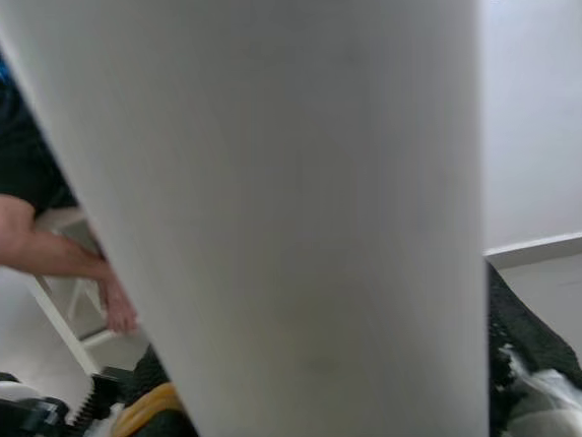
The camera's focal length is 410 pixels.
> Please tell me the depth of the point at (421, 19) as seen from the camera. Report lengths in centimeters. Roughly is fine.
5 cm
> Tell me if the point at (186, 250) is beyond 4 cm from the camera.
yes
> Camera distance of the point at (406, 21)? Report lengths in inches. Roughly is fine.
2 in
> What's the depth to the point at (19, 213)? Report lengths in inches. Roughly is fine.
35 in
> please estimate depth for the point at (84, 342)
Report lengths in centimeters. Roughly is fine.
105 cm
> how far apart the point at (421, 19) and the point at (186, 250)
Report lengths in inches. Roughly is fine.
2 in
